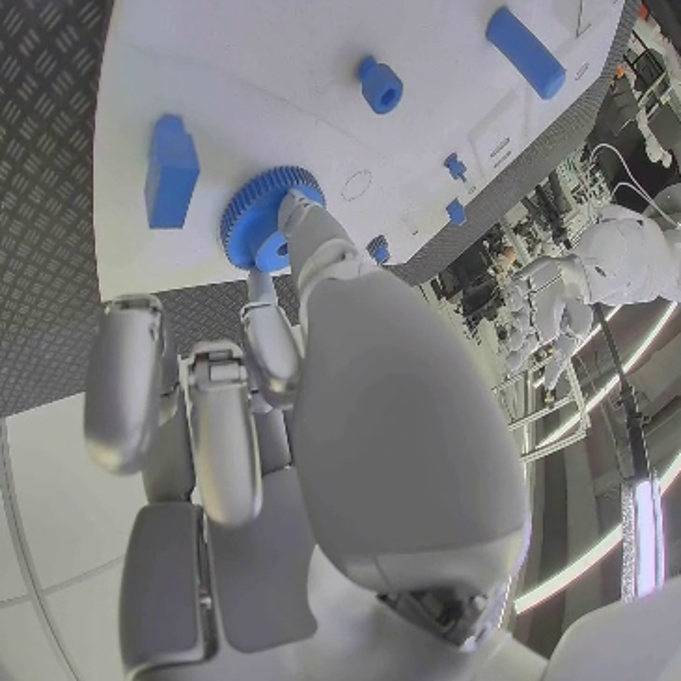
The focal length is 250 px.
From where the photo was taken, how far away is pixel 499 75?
11.4 centimetres

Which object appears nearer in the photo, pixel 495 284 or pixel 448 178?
pixel 448 178

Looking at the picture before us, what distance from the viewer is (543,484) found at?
2191mm

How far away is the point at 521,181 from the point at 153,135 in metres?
0.576

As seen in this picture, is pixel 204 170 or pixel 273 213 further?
pixel 273 213

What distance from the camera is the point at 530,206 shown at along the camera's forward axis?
0.645 metres

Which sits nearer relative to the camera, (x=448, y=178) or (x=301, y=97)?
(x=301, y=97)

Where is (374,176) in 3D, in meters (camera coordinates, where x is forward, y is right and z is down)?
(0.157, 0.023, -0.089)

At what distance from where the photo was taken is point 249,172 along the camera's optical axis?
0.338 feet

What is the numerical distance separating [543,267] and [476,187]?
120 mm

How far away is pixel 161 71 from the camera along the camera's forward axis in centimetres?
4.8

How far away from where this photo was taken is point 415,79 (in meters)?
0.097

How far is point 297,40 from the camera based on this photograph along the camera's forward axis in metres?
0.060

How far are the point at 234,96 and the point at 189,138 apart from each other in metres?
0.023

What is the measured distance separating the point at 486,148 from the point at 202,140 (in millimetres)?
247

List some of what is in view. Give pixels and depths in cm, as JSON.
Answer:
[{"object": "gear", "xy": [269, 213], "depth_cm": 11.6}]

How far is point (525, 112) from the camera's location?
6.56 inches

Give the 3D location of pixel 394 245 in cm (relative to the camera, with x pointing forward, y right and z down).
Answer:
(29.3, 6.6, -9.1)
